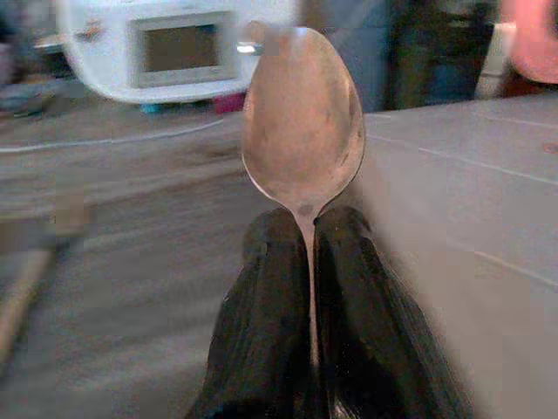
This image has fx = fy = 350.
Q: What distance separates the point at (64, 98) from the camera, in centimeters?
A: 46.9cm
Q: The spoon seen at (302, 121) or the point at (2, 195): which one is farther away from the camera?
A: the point at (2, 195)
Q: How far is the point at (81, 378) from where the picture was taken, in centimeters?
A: 15.5cm
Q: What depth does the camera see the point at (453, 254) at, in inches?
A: 8.2in
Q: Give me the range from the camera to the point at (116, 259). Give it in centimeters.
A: 21.4cm
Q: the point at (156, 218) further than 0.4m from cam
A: no
